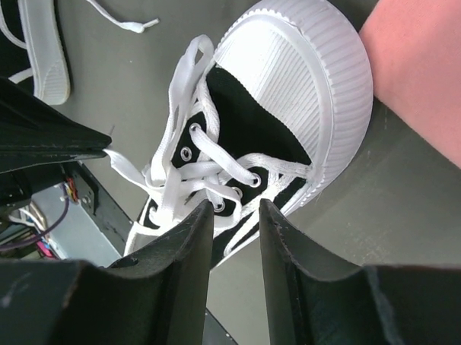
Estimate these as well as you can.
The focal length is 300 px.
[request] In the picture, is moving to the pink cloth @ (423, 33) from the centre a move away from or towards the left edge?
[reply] Away from.
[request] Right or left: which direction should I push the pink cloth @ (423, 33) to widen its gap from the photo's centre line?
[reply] Right.
